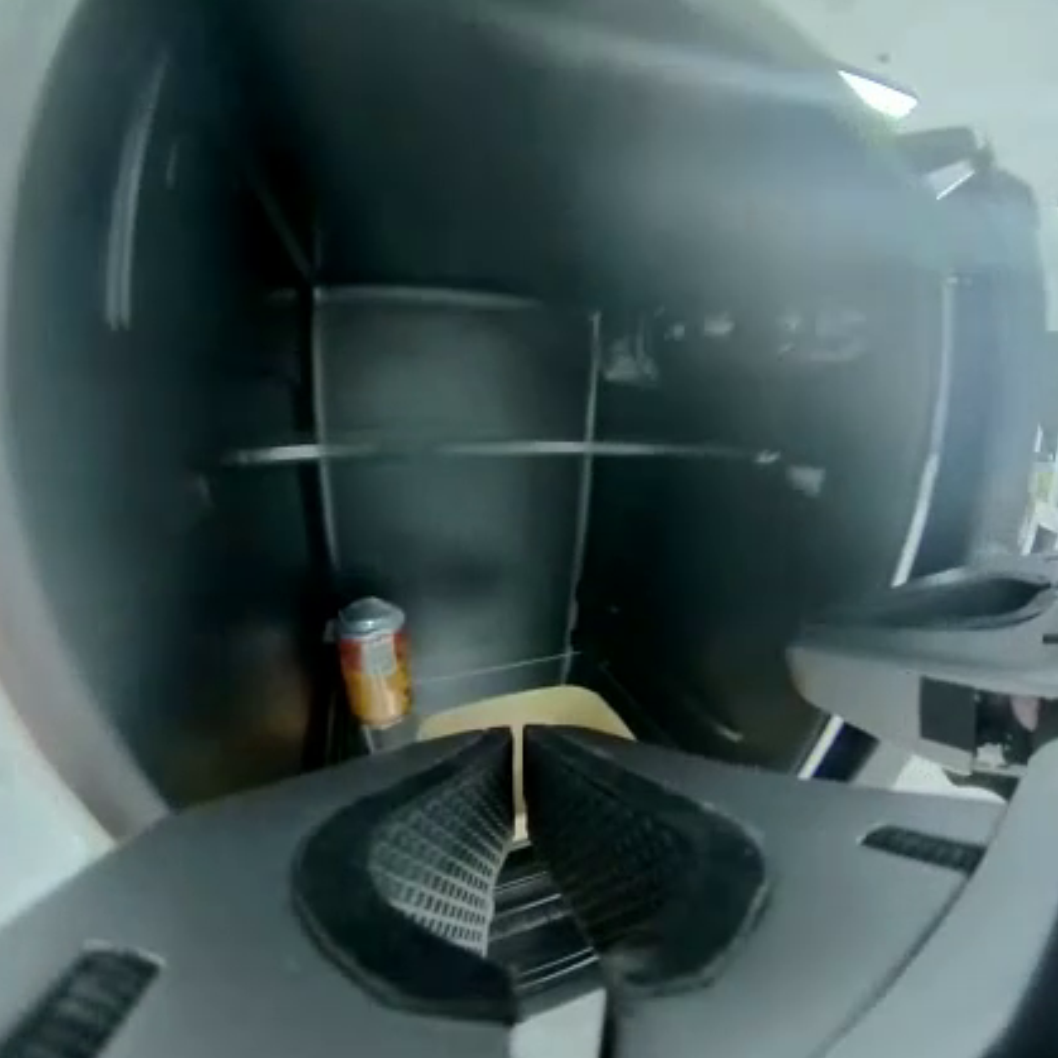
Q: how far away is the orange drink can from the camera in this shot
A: 0.305 m.
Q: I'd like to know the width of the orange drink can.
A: 0.057 m.
